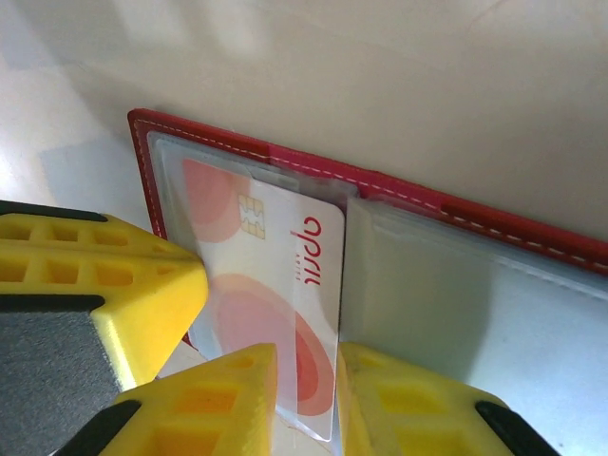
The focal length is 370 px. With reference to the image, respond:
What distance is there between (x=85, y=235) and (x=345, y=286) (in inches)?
3.16

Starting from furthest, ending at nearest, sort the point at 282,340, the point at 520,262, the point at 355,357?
the point at 282,340 → the point at 355,357 → the point at 520,262

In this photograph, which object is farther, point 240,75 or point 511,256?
point 240,75

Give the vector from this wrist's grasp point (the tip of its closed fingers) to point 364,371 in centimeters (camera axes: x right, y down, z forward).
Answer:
(1.1, -0.5, -1.9)

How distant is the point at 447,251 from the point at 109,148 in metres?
0.136

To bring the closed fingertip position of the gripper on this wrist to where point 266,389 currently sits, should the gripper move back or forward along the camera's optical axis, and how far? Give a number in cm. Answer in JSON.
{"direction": "back", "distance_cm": 1.9}

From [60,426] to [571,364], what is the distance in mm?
116

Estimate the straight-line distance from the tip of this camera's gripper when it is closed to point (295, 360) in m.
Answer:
0.019

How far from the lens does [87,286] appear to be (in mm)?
92

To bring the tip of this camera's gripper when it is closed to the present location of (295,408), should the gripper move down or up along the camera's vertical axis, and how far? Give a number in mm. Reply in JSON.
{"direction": "down", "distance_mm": 26}

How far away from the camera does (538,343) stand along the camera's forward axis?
0.207ft

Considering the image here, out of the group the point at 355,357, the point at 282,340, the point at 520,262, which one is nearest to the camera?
the point at 520,262

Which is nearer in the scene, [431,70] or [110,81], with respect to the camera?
[431,70]

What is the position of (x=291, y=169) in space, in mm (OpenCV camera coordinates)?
(-3, -13, 86)

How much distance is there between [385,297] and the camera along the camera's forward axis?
8.1 centimetres

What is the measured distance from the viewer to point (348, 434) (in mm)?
75

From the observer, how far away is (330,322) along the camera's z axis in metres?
0.095

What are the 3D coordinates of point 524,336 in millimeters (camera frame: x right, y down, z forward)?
(39, 19, 64)

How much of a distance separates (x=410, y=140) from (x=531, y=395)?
0.052m

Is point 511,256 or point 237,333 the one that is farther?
point 237,333

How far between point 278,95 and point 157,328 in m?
0.070

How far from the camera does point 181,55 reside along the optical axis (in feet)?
0.325

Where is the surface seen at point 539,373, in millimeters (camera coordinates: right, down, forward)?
(42, 26, 65)

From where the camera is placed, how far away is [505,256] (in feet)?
0.203

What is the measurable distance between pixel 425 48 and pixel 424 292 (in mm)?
45

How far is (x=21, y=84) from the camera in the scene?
0.588 feet

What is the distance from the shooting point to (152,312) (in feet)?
0.327
